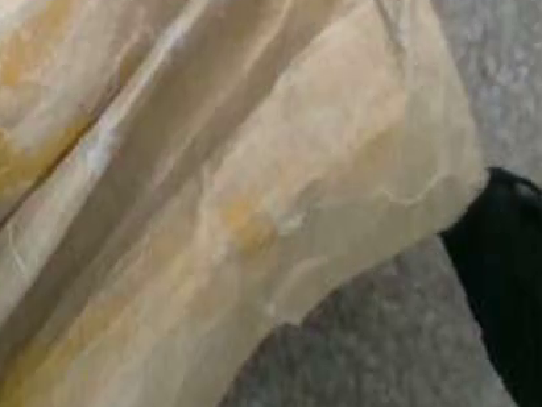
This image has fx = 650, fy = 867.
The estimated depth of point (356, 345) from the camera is 154 mm.
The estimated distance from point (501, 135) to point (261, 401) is 75 mm.
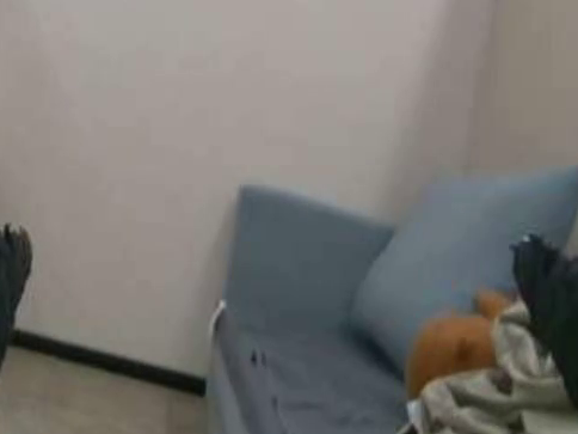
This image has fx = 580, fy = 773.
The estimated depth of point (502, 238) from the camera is 1366 mm.
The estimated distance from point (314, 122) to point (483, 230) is 794 mm.
